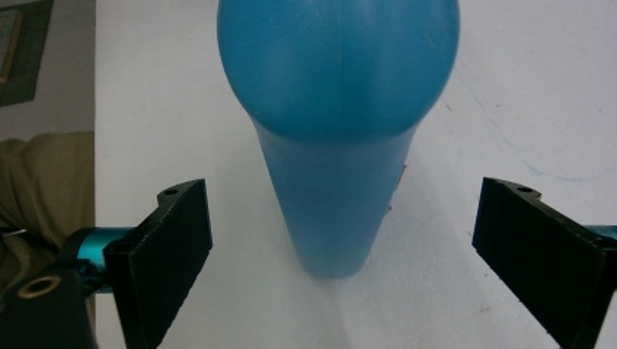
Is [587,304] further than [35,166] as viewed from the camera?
No

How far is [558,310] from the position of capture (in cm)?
6.9

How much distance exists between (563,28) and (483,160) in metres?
0.17

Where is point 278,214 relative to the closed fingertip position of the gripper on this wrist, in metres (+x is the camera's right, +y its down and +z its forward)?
(-0.029, 0.021, 0.102)

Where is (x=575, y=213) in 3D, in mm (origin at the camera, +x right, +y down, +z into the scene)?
(175, 25, 205)

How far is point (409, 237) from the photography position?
0.20 m

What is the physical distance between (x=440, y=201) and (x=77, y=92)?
131.2 centimetres

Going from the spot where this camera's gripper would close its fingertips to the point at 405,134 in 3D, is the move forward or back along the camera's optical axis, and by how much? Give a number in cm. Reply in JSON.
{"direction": "back", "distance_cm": 5.1}

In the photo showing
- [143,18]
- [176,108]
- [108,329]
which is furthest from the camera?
[143,18]

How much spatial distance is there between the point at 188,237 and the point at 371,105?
6.3cm

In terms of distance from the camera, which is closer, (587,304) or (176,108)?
(587,304)

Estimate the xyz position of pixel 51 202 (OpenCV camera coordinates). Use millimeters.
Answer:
(-289, 32, 354)

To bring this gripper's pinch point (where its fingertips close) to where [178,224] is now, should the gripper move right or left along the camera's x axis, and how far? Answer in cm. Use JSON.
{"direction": "left", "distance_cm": 4.3}

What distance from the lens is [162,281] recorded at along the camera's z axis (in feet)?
0.24

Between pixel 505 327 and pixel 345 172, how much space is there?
0.17m

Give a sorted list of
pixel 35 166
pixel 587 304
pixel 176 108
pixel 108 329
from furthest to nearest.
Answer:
1. pixel 35 166
2. pixel 176 108
3. pixel 108 329
4. pixel 587 304

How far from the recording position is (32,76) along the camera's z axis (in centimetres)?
115.6

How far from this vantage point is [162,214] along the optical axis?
0.08m

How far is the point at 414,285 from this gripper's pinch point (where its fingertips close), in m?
0.11

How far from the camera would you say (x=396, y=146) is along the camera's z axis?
65 mm

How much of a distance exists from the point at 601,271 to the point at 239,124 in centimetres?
22.7

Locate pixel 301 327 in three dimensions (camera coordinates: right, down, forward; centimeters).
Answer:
(-0.3, 8.8, 18.1)

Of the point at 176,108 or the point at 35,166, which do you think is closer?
the point at 176,108

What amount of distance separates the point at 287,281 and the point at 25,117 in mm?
1318

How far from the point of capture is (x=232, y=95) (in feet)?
0.86

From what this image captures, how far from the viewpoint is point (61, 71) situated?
116.1 cm

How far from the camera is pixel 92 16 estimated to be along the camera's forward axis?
1301 millimetres
